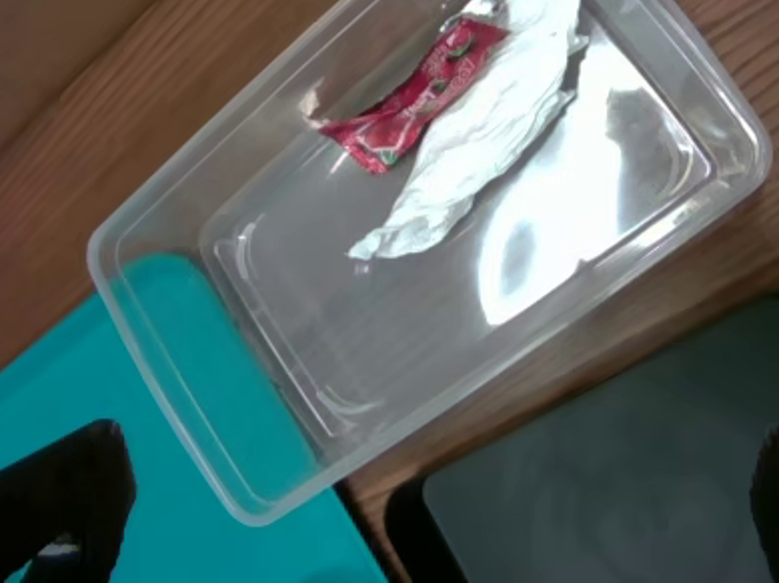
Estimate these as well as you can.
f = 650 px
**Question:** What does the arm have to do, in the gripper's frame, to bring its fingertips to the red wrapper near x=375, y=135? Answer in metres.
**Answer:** Move 0.039m to the left, 0.044m down and 0.302m forward.

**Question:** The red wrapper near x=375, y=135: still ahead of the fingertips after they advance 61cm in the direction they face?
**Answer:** No

